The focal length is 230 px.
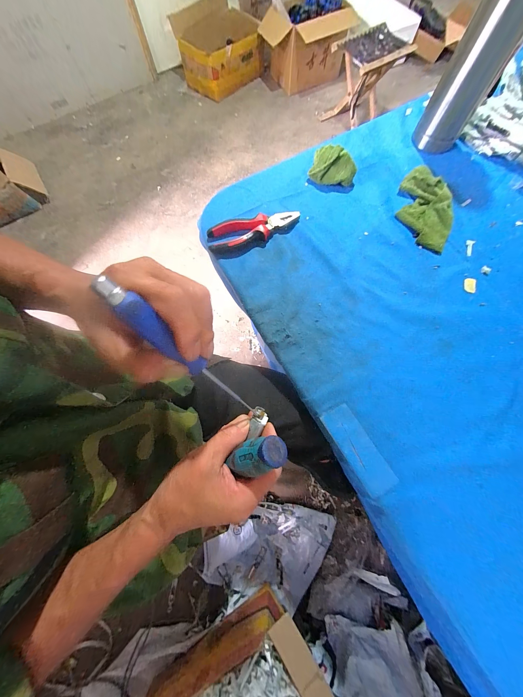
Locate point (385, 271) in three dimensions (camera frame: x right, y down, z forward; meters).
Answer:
(0.204, -0.127, 0.382)

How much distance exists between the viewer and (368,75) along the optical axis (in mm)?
1167

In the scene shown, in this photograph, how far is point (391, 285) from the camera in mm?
374

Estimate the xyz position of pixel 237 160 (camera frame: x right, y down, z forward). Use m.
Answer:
(-0.138, -1.063, 1.313)

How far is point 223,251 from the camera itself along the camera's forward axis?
39.0cm

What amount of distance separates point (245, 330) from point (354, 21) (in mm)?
1760

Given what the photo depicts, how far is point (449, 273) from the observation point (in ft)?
1.247

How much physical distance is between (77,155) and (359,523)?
2.380 meters

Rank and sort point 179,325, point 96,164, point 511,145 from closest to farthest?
point 179,325
point 511,145
point 96,164

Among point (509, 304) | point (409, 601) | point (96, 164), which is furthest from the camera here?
point (96, 164)

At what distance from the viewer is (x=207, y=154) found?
137.1 centimetres

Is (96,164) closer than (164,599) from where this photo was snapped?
No

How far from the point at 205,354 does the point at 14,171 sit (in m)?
1.806

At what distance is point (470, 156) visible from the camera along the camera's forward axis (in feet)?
1.494

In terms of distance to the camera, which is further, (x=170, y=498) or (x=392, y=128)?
(x=392, y=128)

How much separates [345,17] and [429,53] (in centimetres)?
79.6

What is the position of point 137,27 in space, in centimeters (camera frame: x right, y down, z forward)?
(-72.5, -187.7, 135.9)

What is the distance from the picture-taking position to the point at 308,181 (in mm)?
439

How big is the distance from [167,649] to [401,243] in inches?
47.90

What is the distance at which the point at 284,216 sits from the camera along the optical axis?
1.315ft

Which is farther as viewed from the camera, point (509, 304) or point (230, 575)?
point (230, 575)

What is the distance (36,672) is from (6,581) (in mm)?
101

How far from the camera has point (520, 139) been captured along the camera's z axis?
428 millimetres
